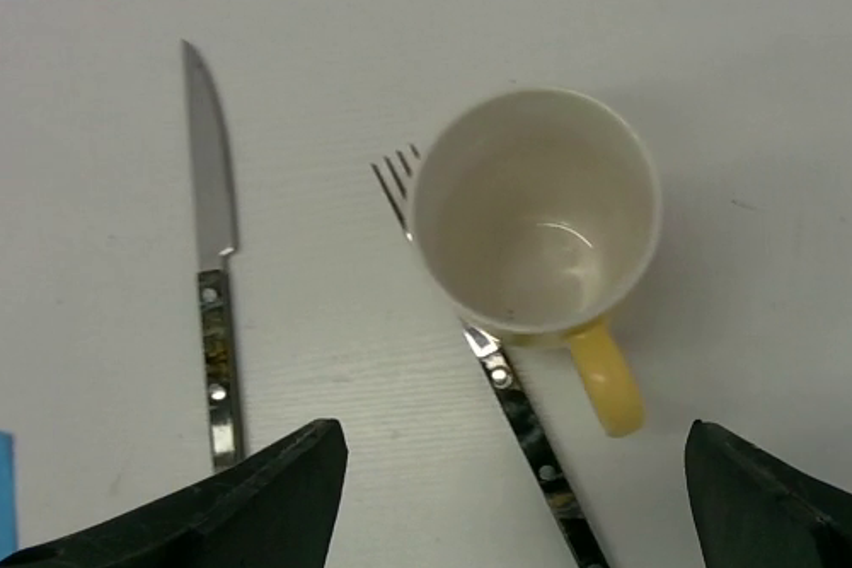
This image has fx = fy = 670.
Forward gap along the approach axis between gripper tips and the fork located at (551, 480) (cm)? Leave out the unit.
=> 6.3
Question for the scene: gripper goes 20 cm ahead in its facing direction — is the cream mug located at (542, 217) still beyond it?
=> Nope
How far sideways must you move the gripper to be aligned with the cream mug located at (542, 217) (cm)?
=> 1.3 to the right
How much reach is still needed along the approach axis to get level with the knife located at (215, 277) (cm)? Leave out the unit.
=> 14.7
Looking at the image, is the knife located at (215, 277) situated on the gripper's left or right?
=> left
Relative to the gripper, how far over to the left or right is the fork located at (551, 480) (cm)?
=> 1.7 to the right
